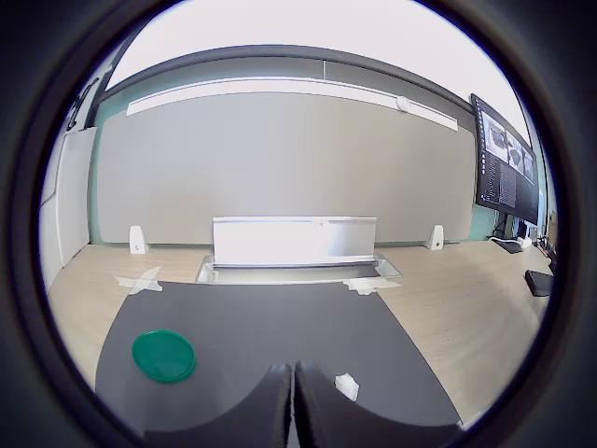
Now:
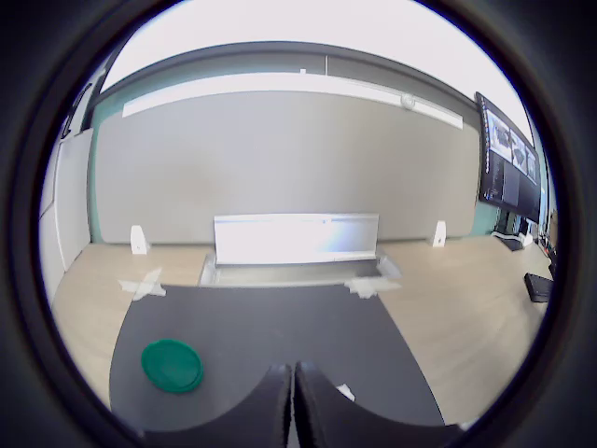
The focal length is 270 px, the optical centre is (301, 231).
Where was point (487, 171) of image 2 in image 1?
[483, 172]
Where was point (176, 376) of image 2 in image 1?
[168, 367]
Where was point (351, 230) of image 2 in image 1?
[349, 232]
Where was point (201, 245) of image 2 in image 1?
[199, 246]
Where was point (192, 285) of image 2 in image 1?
[189, 282]
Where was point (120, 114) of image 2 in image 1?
[124, 112]
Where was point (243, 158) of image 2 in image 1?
[243, 158]
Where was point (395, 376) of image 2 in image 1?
[399, 368]
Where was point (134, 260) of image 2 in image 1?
[132, 259]
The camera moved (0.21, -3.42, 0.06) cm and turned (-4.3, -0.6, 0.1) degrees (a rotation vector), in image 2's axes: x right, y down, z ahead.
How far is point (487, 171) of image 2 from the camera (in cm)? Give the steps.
Same point in image 1: (483, 172)
Lens distortion: too large to triangulate
Depth ≈ 47.5 cm
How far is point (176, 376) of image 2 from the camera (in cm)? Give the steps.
Same point in image 1: (168, 367)
Lens distortion: too large to triangulate
Depth ≈ 20.6 cm
